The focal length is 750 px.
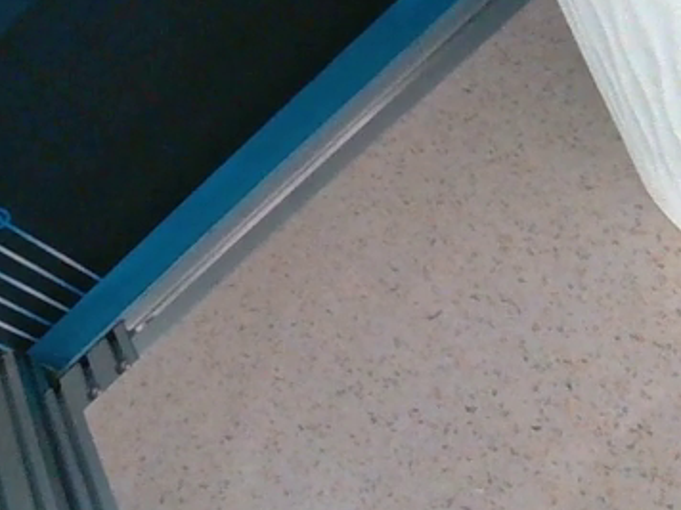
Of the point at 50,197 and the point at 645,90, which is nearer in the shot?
the point at 645,90

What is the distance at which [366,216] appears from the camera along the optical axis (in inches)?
18.39

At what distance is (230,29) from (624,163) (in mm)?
272

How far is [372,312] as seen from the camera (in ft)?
1.415

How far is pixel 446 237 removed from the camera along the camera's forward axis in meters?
0.430

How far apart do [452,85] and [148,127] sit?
8.29 inches

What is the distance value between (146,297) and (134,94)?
14.8 cm

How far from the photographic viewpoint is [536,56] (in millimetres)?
459

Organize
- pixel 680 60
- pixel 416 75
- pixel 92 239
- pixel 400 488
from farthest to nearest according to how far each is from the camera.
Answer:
pixel 92 239
pixel 416 75
pixel 400 488
pixel 680 60

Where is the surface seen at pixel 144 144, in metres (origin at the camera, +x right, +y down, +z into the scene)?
(-0.138, -0.077, 0.535)

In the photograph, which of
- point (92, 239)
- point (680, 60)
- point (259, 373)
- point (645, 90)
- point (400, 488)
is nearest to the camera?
point (680, 60)

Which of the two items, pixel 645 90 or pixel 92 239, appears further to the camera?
pixel 92 239

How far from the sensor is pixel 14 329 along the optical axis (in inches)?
22.73

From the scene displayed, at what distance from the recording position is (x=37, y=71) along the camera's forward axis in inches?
18.52

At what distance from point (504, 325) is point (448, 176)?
106mm

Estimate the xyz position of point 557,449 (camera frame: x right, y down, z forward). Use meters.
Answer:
(0.102, 0.092, 0.343)

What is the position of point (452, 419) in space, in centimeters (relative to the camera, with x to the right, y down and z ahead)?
(5.7, 8.4, 37.6)

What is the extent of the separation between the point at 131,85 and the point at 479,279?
266 mm

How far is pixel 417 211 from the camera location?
1.473 feet

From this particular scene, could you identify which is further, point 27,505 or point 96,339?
point 96,339

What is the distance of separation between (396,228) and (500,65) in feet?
0.394

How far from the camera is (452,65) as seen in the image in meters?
0.499

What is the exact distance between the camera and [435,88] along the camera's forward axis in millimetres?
494
